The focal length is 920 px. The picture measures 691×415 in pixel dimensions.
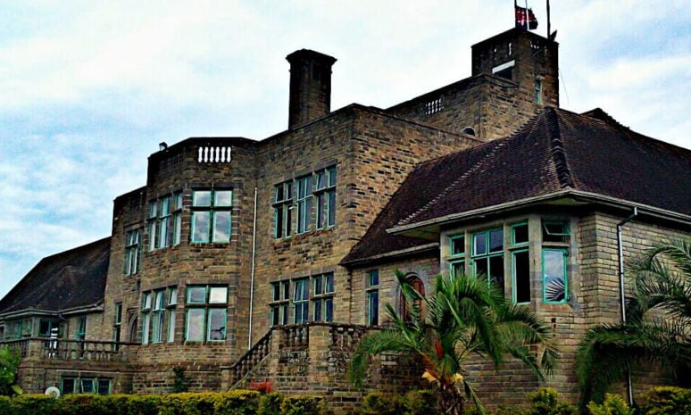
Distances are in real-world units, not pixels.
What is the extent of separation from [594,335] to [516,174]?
15.7 feet

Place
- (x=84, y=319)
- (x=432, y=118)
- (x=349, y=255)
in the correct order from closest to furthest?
(x=349, y=255)
(x=432, y=118)
(x=84, y=319)

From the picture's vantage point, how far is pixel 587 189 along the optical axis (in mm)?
19125

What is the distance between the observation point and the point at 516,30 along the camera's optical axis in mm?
32772

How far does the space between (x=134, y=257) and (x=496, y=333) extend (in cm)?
2184

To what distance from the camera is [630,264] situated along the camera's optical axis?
63.6 feet

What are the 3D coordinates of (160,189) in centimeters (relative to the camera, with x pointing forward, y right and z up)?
(3234, -643, 62)

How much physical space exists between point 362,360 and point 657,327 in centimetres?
588

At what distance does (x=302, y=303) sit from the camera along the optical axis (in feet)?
94.0

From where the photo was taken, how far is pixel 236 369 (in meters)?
23.9

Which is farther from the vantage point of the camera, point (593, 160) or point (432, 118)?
point (432, 118)

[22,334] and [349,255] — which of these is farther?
[22,334]

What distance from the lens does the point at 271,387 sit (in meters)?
21.9

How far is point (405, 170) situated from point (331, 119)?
9.23ft

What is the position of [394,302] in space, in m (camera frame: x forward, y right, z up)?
(24.85, 1.31, -2.58)

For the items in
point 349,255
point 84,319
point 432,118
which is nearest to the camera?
point 349,255

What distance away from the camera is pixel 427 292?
77.1 ft

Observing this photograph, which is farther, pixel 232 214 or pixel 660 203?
pixel 232 214

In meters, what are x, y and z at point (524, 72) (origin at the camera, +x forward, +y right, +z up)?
(32.65, 6.36, 4.79)

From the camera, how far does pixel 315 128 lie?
29.4 metres

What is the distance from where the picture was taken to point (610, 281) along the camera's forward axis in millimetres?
19287

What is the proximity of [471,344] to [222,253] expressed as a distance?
13917 millimetres

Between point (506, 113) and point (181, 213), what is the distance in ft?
38.0
